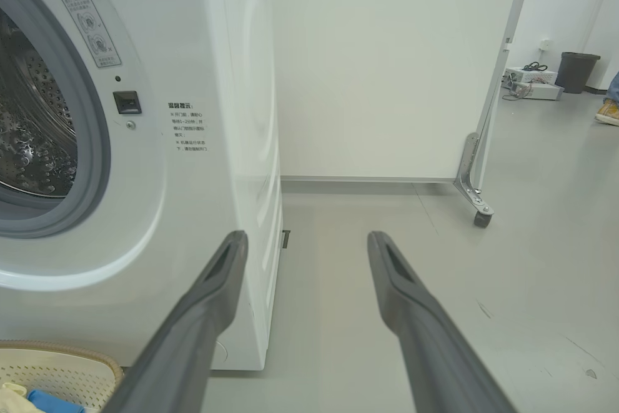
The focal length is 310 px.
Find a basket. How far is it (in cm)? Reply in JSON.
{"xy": [66, 370], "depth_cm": 46.6}
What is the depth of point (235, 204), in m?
0.342
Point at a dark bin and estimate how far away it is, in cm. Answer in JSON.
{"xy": [577, 64], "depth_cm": 235.3}
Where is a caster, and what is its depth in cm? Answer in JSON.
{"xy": [483, 219], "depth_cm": 92.1}
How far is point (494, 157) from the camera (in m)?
1.384
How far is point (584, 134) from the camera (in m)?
1.656
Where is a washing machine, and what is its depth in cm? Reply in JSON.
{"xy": [88, 138], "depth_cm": 31.5}
